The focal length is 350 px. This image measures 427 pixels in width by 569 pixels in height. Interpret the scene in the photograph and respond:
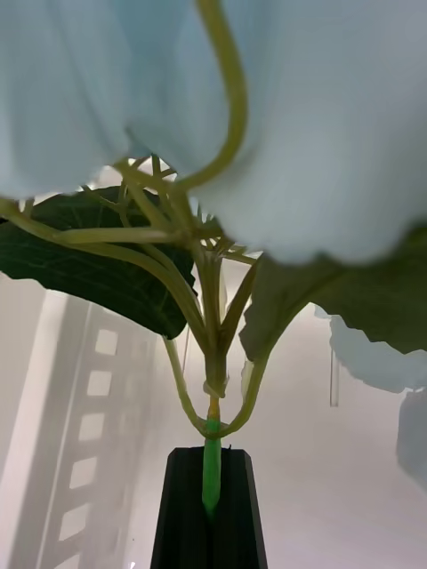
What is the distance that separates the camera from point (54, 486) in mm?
183

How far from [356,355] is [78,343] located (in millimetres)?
181

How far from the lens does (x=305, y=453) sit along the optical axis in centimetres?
23.4

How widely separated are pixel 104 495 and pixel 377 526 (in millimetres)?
170

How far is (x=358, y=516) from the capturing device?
0.21 meters

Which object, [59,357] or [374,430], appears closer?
[59,357]

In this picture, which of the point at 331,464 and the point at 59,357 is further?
the point at 331,464

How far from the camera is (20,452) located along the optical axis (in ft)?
0.57

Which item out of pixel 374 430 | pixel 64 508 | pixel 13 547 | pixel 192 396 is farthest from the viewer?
pixel 192 396

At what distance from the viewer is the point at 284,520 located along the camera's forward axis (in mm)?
227

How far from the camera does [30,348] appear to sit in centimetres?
32.2

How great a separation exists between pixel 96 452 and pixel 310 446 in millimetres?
140

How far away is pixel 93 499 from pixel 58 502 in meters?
0.03

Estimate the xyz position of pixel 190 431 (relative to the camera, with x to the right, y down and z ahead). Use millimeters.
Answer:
(-15, 108, 255)

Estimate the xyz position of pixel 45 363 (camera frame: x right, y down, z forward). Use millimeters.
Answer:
(-88, 42, 184)

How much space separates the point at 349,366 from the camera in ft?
0.78

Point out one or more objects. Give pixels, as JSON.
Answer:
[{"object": "blue flower", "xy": [294, 133]}]

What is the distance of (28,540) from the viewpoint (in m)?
0.17
